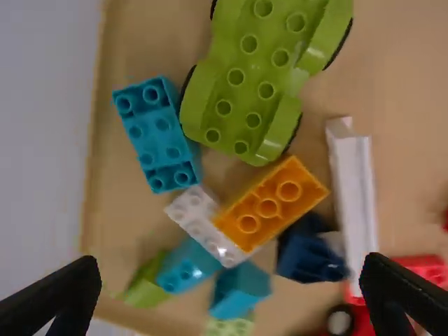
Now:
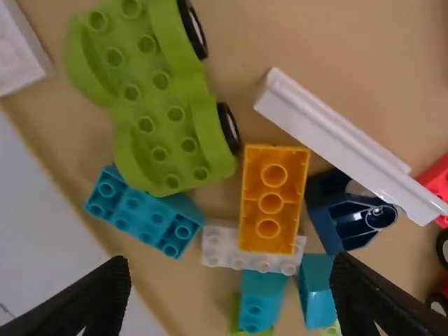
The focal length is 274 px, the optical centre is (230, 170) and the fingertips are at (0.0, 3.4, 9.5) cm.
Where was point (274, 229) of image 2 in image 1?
[249, 227]
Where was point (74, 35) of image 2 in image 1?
out of view
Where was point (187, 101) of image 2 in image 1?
[283, 89]
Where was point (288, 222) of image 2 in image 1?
[265, 229]
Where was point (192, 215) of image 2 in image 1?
[196, 170]
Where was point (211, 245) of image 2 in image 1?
[189, 203]
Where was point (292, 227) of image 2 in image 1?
[265, 236]
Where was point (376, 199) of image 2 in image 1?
[339, 258]
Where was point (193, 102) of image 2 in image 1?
[287, 93]
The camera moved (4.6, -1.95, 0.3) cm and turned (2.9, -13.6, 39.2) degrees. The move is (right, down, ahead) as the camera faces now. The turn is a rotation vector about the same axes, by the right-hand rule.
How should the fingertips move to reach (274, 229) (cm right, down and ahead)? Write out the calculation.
In image 1: (249, 227)
Lens distortion: small
Corrected for the turn = (249, 227) rotated by (-2.9, 13.6, -39.2) degrees = (352, 195)
Shift in x = 352 - 274 = 78 px
Pixels from centre = 352 - 230 = 122 px
Depth = (focal length * move right - pixels from centre * move ahead) / shift = (274 * 4.6 - 122 * 0.3) / 78 = (1260.4 - 36.6) / 78 = 1223.8 / 78 = 15.7 cm
Right of the camera = (x - centre x) * depth / focal length = (274 - 230) * 15.7 / 274 = 2.5 cm
Down from the camera = (y - centre y) * depth / focal length = (229 - 170) * 15.7 / 274 = 3.4 cm
From the fingertips = (right, down, depth) - fingertips = (2.5, 3.4, 15.7) - (0.0, 3.4, 9.5) = (2.5, 0.0, 6.2) cm
Between the fingers? no
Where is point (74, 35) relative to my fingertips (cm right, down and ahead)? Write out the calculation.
In image 1: out of view, so can't triangulate
Estimated depth: about 11.8 cm
Right of the camera = (x - centre x) * depth / focal length = (74 - 230) * 11.8 / 274 = -6.7 cm
Down from the camera = (y - centre y) * depth / focal length = (35 - 170) * 11.8 / 274 = -5.8 cm
From the fingertips = (right, down, depth) - fingertips = (-6.7, -5.8, 11.8) - (0.0, 3.4, 9.5) = (-6.7, -9.2, 2.3) cm
Between the fingers? no
